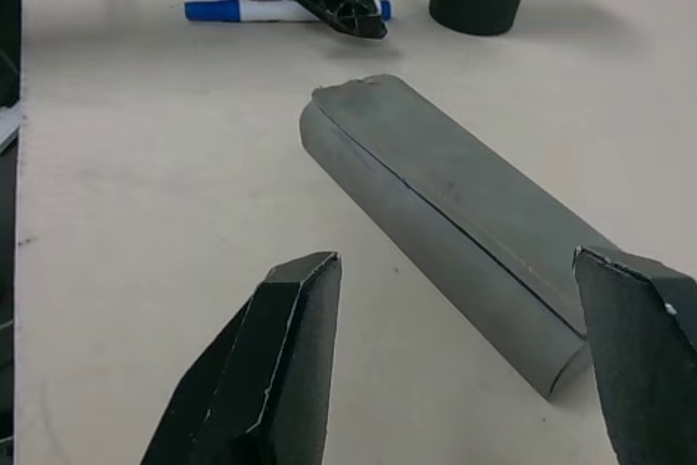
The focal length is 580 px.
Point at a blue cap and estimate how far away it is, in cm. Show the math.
Position in the image: (200, 11)
Edges: (186, 10), (240, 10)
Span in pixels = 240 - 186 = 54 px
Real span ≈ 3.2 cm
Distance = focal length * real span / span in pixels = 580 * 3.2 / 54 = 34.4 cm
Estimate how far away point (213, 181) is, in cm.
24.0
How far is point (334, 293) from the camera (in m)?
0.106
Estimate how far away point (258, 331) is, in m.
0.072
